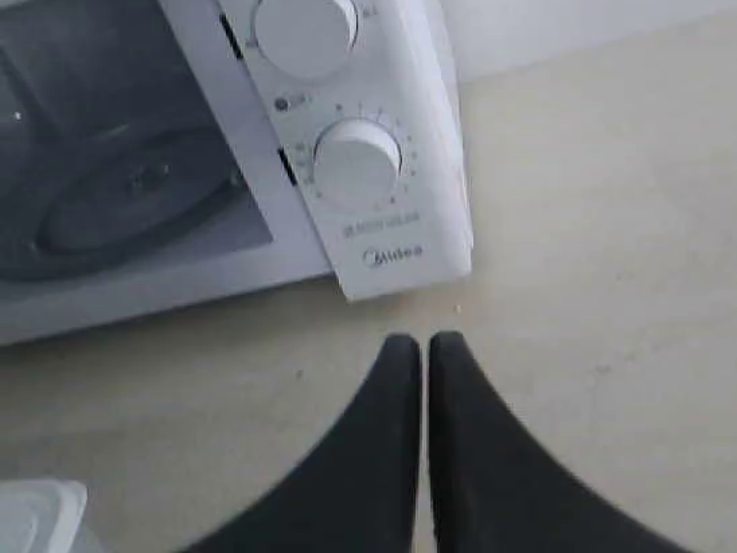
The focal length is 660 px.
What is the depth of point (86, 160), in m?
0.611
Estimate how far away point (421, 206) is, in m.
0.359
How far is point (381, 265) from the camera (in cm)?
38.2
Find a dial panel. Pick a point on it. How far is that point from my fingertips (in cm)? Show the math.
Where the fingertips would meet: at (424, 378), depth ≈ 12.0 cm
Dial panel: at (344, 151), depth ≈ 32.9 cm
Ahead = object depth − fingertip depth = 32.9 − 12.0 = 20.9 cm
Right of the fingertips ≈ -4.1 cm
Down from the fingertips ≈ -5.7 cm
Total distance = √(ahead² + right² + down²) = √(20.9² + (-4.1)² + (-5.7)²) = 22.0 cm
